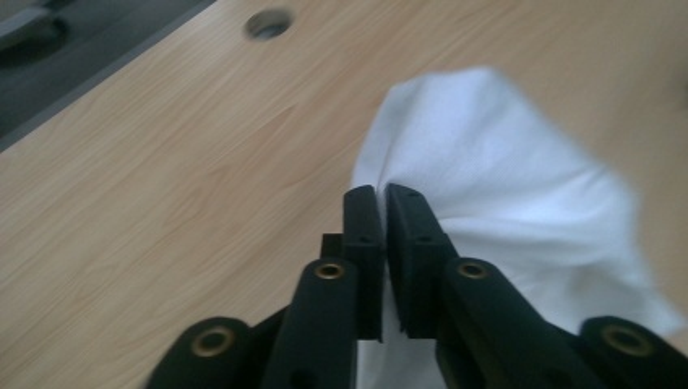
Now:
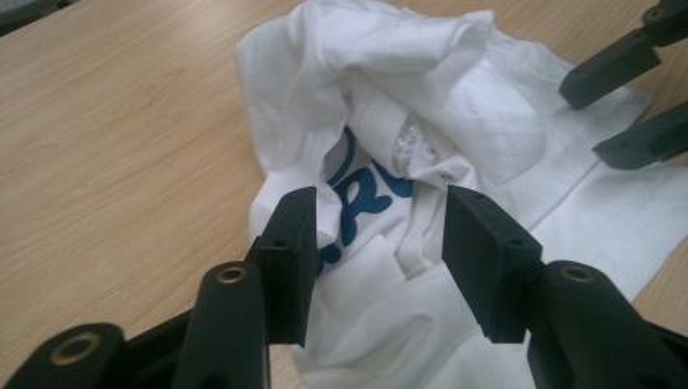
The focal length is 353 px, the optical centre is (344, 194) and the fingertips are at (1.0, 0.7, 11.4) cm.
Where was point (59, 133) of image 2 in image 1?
[115, 252]
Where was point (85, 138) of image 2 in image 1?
[141, 258]
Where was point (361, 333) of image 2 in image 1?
out of view
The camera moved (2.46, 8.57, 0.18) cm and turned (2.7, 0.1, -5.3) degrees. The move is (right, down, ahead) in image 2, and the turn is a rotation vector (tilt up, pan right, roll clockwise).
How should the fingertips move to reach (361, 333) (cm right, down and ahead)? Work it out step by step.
Match in image 1: out of view, so can't triangulate
Depth by eye ≈ 14.8 cm
Right of the camera = (x − centre x) × depth ÷ focal length = (361 − 344) × 14.8 ÷ 353 = 0.7 cm
Down from the camera = (y − centre y) × depth ÷ focal length = (333 − 194) × 14.8 ÷ 353 = 5.8 cm
From the fingertips = (right, down, depth) − fingertips = (0.7, 5.8, 14.8) − (1.0, 0.7, 11.4) = (-0.3, 5.1, 3.4) cm
Between the fingers? no
